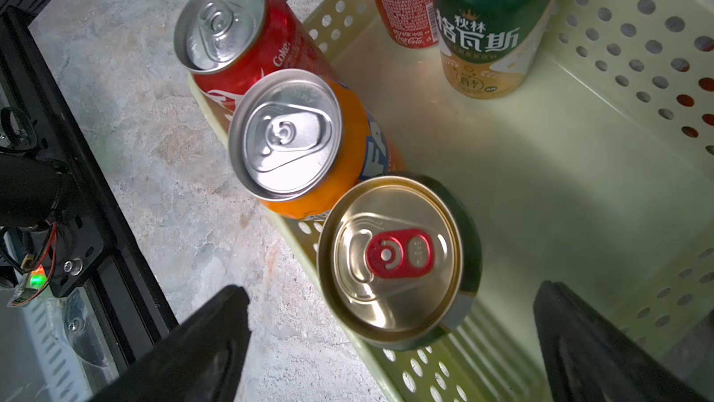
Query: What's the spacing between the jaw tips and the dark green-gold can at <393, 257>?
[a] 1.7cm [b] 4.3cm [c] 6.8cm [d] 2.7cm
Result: [d]
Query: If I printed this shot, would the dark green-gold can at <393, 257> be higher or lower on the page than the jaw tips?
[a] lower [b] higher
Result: [b]
